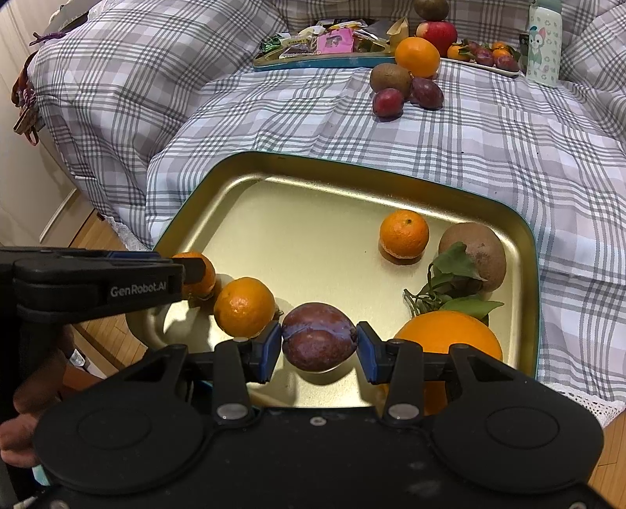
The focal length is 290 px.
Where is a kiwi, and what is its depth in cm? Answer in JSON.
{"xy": [485, 248], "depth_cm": 17.8}
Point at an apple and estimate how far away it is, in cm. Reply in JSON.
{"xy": [442, 34], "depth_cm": 36.1}
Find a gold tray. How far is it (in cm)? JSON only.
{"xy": [296, 223], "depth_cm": 26.7}
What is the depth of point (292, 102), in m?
0.38
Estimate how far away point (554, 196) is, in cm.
21.2
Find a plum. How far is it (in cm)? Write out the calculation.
Position in the image: (318, 334)
Opposite edges: (319, 302), (319, 371)
Size in the image = 371 - 302 = 69 px
True size: about 3.3 cm
Depth = focal length * true size / size in the image = 290 * 3.3 / 69 = 13.9 cm
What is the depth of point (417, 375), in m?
0.07
